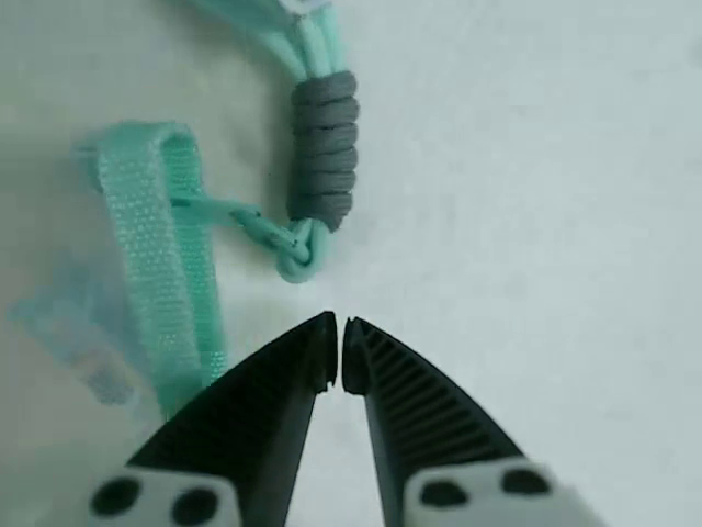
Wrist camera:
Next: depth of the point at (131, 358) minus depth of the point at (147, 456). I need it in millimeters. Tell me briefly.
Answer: Approximately 65 millimeters.
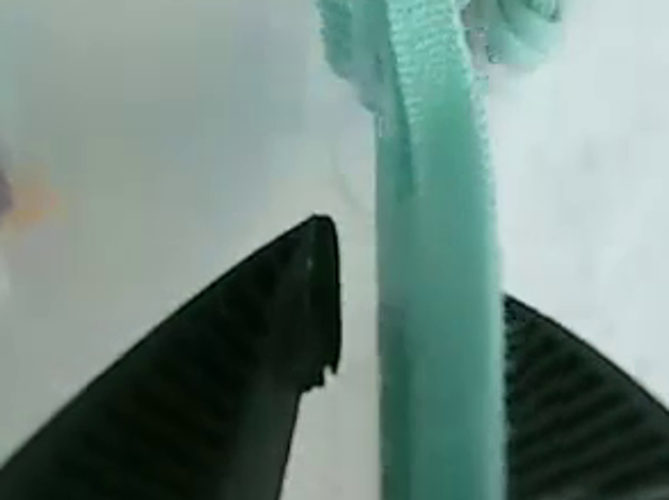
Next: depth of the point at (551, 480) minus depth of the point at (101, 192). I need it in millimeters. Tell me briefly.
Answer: Approximately -94 millimeters.
